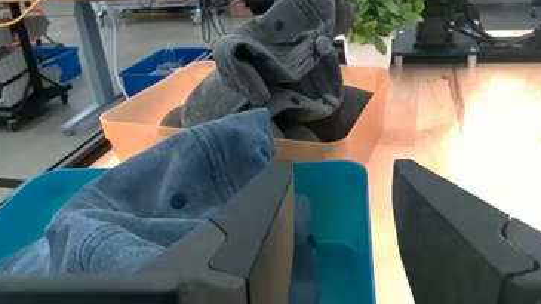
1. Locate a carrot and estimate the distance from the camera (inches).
not in this picture
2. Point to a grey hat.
<276, 68>
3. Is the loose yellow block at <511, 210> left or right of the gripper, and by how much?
no loose yellow block in this image
